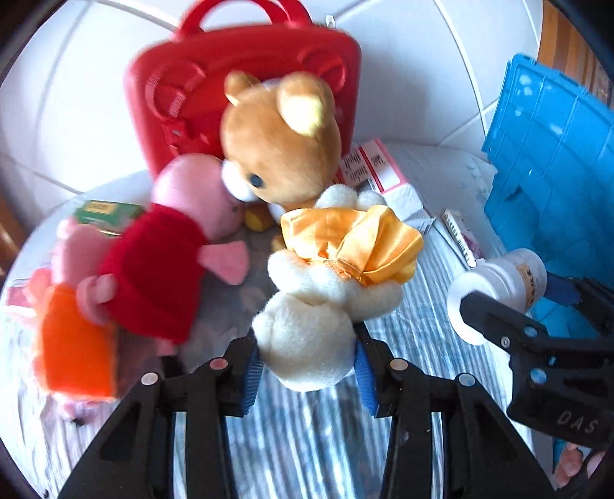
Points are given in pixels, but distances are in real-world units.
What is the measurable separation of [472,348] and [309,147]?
0.871 ft

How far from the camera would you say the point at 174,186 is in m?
0.18

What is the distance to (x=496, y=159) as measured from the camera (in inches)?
10.03

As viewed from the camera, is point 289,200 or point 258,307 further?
point 258,307

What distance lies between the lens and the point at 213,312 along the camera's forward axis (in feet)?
0.73

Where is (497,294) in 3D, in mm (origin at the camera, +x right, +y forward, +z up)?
(108, 100, -20)

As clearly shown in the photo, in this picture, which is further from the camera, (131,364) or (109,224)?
(109,224)

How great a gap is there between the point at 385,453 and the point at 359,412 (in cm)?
5.1

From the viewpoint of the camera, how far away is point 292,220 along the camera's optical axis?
0.388ft

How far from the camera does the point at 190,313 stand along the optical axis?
0.18 meters

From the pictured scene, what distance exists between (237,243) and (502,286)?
0.22m

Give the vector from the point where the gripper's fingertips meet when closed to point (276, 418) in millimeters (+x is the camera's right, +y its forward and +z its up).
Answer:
(-25, 38, -101)

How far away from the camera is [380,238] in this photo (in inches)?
4.16

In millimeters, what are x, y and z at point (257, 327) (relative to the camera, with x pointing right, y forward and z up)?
(-21, 99, -29)

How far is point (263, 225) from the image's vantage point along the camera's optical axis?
0.858ft

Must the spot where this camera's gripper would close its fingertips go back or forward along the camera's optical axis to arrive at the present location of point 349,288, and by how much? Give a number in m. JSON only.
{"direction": "back", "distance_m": 0.029}

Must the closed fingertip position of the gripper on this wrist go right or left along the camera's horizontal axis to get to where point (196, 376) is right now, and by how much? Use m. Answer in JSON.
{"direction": "left", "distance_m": 0.037}

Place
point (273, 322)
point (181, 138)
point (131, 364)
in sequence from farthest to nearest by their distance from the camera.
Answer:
point (181, 138) > point (131, 364) > point (273, 322)

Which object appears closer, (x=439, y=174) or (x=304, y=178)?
(x=304, y=178)

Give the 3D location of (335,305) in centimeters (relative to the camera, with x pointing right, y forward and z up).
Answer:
(1.3, 10.2, -2.0)

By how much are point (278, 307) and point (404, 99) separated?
1.701ft

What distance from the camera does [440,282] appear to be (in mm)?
258

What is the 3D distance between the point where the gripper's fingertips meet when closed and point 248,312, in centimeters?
11.3

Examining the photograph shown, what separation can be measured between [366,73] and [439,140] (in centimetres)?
29.0

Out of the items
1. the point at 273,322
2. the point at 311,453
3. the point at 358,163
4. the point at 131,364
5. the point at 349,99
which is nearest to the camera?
the point at 273,322

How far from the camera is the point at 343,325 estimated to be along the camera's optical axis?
3.82 inches

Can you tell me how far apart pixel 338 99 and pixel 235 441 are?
0.37m
